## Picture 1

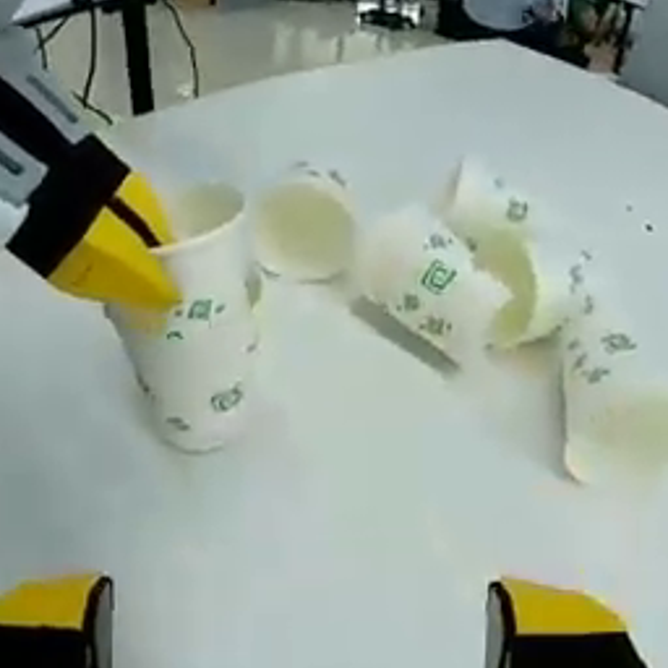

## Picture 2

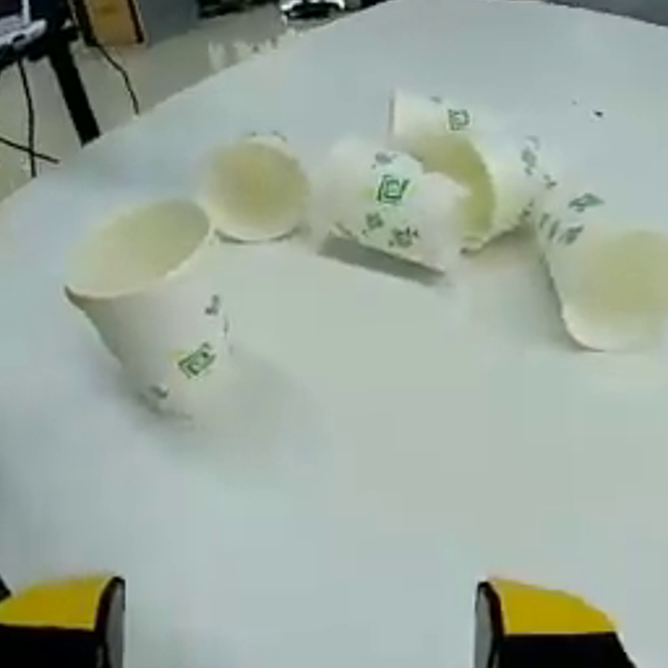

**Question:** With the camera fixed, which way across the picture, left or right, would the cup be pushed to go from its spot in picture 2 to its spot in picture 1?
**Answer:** right

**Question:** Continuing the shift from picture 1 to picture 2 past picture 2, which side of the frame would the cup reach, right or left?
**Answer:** left

